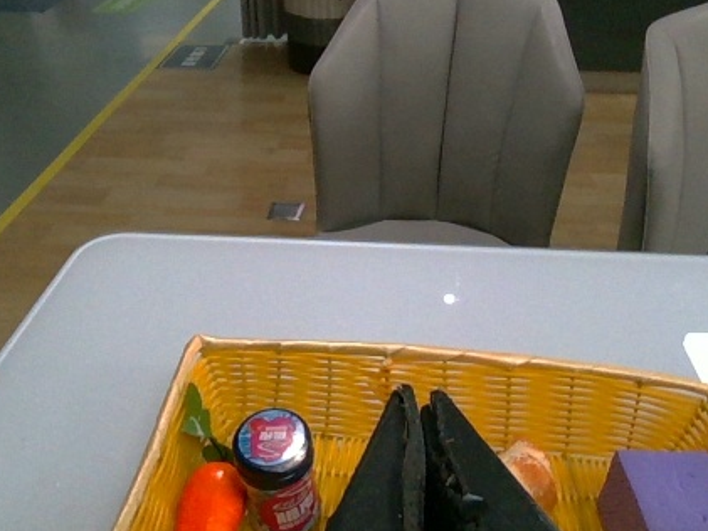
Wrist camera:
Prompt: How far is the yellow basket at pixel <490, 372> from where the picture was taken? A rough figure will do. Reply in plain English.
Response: Roughly 473mm.

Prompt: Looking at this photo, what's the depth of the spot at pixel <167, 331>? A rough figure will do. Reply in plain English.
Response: The spot at pixel <167, 331> sits about 627mm away.

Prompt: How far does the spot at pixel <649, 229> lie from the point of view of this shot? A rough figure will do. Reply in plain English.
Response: About 936mm from the camera.

